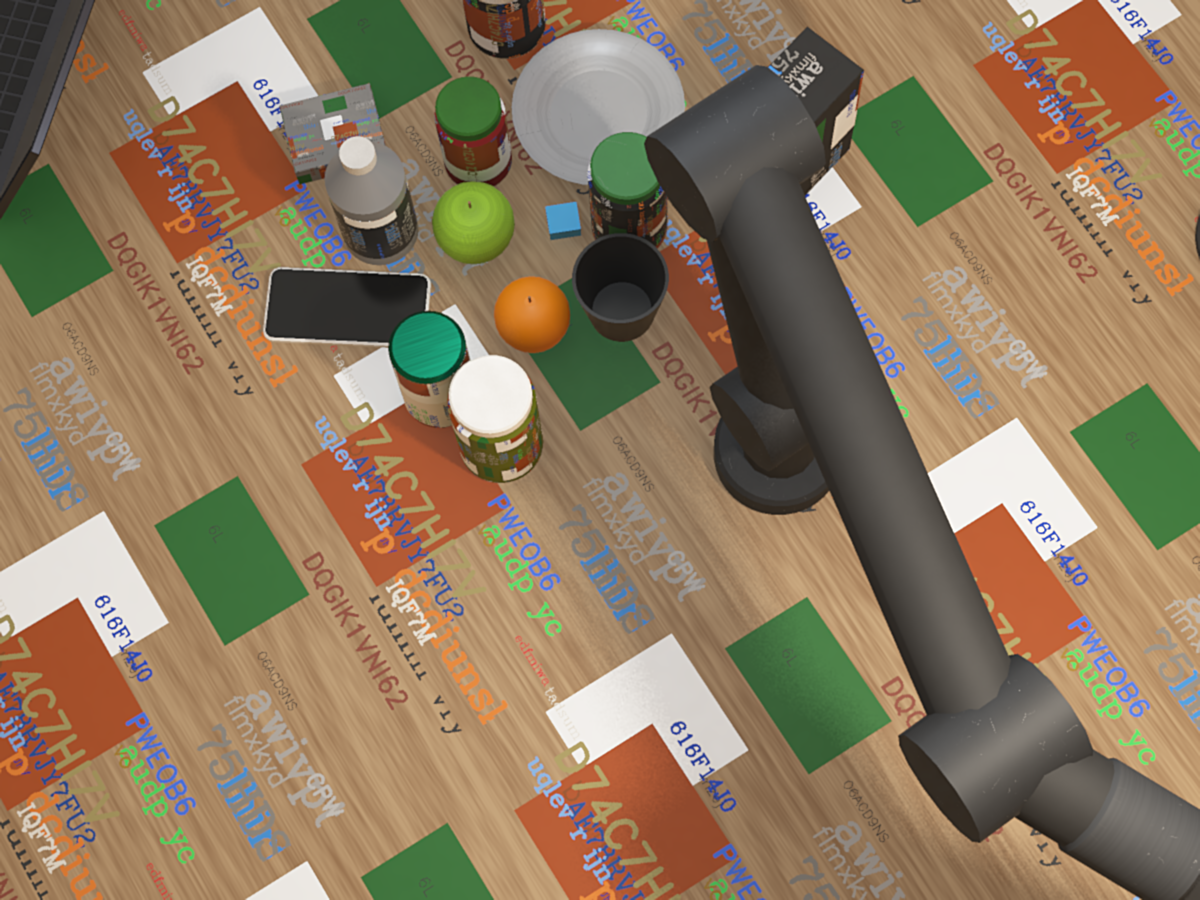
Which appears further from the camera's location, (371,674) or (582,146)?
(582,146)

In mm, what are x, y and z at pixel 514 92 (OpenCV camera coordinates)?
(-79, -331, 2011)

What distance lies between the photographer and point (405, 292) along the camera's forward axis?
1.963 metres

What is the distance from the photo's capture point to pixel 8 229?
200.3 centimetres

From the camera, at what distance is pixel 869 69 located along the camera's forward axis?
2029 mm

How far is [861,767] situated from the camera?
1.826 metres

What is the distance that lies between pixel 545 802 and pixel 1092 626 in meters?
0.490

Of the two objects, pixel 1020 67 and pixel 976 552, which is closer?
pixel 976 552

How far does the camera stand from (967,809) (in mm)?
1375

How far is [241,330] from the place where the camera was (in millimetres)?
1965

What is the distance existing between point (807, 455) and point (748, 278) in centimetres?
39.2

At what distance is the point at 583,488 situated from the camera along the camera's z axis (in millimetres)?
1909

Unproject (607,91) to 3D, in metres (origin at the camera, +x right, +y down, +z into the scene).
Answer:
(0.007, -0.334, 2.025)

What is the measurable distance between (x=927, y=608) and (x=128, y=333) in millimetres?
874

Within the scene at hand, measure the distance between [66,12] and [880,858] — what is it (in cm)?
107.8

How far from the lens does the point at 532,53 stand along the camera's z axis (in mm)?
2044

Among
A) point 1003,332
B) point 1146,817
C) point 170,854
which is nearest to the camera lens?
point 1146,817

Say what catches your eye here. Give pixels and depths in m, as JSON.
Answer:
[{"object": "jar", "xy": [626, 190], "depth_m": 1.852}, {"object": "block", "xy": [563, 221], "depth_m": 1.973}]
